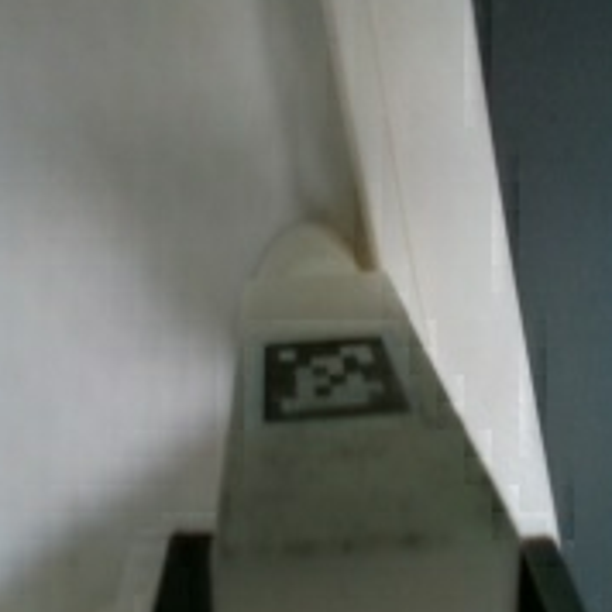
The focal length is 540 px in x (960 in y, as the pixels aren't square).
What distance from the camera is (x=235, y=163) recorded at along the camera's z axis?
136 mm

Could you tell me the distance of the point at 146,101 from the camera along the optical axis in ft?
0.437

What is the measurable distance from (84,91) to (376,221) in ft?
0.242

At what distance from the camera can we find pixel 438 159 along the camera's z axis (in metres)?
0.114

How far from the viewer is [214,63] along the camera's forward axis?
133mm

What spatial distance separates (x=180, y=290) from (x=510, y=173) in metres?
0.089

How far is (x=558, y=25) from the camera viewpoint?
141 mm

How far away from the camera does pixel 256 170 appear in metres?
0.136

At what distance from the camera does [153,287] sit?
13.9 centimetres

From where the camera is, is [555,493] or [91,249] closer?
[91,249]

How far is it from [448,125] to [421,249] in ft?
0.051

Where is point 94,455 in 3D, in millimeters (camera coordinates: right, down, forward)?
(-55, 22, 142)

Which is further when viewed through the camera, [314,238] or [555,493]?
[555,493]

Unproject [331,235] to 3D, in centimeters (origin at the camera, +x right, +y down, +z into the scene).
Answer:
(0.7, -1.0, 13.8)

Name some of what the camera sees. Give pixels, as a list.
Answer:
- leg [348,424]

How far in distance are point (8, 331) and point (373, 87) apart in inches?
3.86

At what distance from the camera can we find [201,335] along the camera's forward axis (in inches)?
5.52
